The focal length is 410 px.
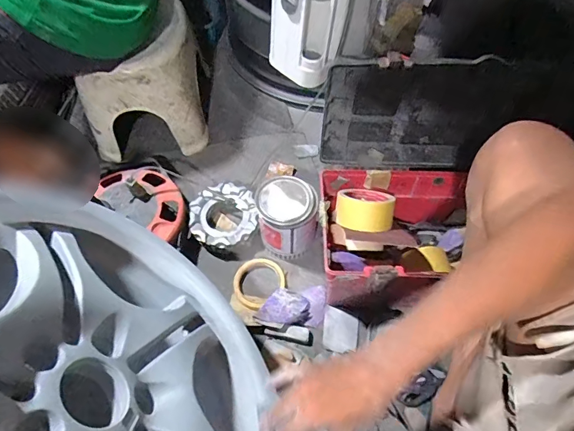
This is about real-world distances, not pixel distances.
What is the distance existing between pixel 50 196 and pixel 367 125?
0.44 meters

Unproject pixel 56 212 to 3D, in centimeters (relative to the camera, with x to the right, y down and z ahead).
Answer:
(-26.7, -0.4, 48.1)

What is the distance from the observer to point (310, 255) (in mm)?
780

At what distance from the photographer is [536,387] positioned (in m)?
0.42

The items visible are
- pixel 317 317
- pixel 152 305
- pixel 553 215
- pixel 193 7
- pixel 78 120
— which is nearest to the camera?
pixel 553 215

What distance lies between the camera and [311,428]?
425mm

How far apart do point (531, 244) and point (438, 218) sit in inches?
17.07

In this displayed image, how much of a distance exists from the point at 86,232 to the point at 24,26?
312mm

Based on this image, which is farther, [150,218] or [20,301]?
[150,218]

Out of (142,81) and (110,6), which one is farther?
(142,81)

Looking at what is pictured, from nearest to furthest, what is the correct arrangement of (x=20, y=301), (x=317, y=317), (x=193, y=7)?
(x=20, y=301) → (x=317, y=317) → (x=193, y=7)

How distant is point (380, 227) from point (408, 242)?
0.05 metres

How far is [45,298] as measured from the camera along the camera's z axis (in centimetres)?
40.2

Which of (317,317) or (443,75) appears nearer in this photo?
(443,75)

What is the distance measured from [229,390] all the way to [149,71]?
542 millimetres

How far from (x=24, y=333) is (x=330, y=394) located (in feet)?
0.97

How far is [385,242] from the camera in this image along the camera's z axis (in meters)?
0.64

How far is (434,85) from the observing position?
565 millimetres

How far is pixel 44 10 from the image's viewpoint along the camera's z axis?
22.54 inches

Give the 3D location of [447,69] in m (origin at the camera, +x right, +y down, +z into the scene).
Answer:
(0.208, -0.190, 0.537)

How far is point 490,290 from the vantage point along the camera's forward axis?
0.38 m

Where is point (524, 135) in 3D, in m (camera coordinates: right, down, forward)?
(0.256, -0.086, 0.446)

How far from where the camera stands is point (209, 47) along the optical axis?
102.9 centimetres
